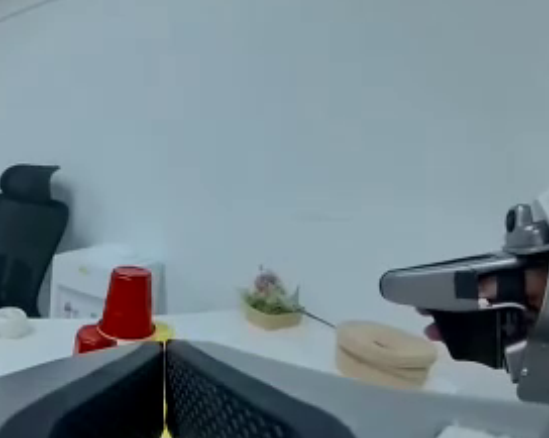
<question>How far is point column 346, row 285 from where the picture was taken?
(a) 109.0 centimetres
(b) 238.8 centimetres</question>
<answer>a</answer>
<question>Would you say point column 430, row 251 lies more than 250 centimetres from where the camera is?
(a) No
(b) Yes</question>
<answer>a</answer>
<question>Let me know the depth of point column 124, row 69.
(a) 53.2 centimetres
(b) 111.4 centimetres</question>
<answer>b</answer>
